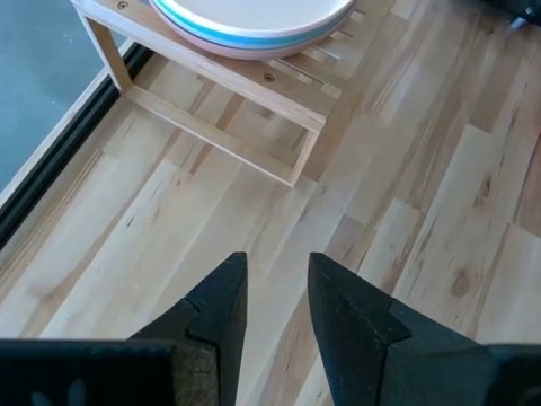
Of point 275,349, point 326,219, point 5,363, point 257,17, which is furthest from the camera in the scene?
point 326,219

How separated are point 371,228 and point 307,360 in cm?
16.6

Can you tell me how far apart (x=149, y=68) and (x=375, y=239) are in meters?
0.363

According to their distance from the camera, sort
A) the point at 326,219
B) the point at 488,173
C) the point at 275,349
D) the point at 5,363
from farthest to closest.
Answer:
the point at 488,173 > the point at 326,219 > the point at 275,349 > the point at 5,363

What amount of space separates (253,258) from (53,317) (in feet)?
0.739

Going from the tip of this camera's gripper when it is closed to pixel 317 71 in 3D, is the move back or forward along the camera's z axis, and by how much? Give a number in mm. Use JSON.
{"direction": "forward", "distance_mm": 186}

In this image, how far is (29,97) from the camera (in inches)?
54.43

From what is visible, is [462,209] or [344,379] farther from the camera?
[462,209]

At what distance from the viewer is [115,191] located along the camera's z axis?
1.390 feet

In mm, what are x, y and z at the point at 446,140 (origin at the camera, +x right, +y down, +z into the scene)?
(226, -80, 482)

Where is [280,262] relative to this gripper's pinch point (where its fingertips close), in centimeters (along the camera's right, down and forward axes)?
(0.7, 4.7, 30.7)

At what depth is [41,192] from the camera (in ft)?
1.351

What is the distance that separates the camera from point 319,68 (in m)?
0.297

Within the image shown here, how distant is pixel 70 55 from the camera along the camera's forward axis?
1451mm

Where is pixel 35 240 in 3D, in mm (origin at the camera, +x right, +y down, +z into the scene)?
(-268, 43, 398)

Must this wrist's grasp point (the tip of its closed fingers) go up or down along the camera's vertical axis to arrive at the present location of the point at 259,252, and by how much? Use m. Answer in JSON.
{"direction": "down", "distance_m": 0.036}

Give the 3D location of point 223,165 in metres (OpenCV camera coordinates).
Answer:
(-0.058, -0.046, 0.446)

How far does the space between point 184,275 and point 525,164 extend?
448mm

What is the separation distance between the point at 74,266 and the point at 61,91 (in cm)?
128.3

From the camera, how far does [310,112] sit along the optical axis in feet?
0.942

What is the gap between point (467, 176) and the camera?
0.469 m

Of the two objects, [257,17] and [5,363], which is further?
[257,17]

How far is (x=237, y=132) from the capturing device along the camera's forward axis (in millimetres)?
460

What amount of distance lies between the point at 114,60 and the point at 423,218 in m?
0.404

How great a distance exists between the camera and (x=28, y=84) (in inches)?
55.08

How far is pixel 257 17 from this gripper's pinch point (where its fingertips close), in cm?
23.2

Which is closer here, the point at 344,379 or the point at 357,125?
the point at 344,379
